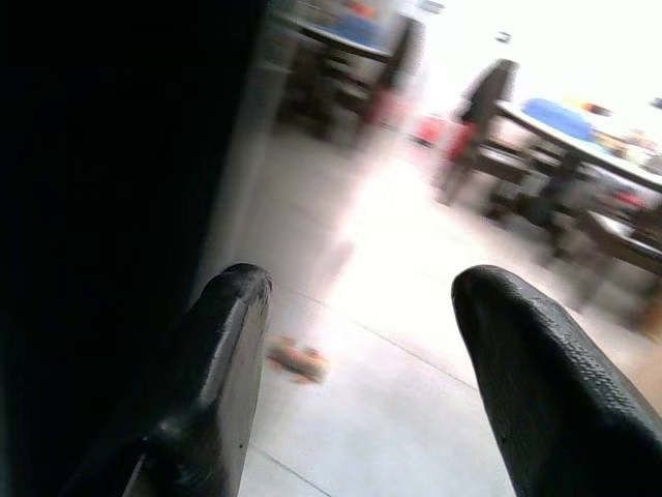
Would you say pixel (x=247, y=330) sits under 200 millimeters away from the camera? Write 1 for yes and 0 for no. 1
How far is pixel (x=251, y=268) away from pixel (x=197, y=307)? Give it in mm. About 23 millimeters, straight-line.
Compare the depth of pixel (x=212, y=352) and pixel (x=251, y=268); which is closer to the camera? Going with pixel (x=212, y=352).
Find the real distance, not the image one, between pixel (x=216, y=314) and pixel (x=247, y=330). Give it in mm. 7 millimeters
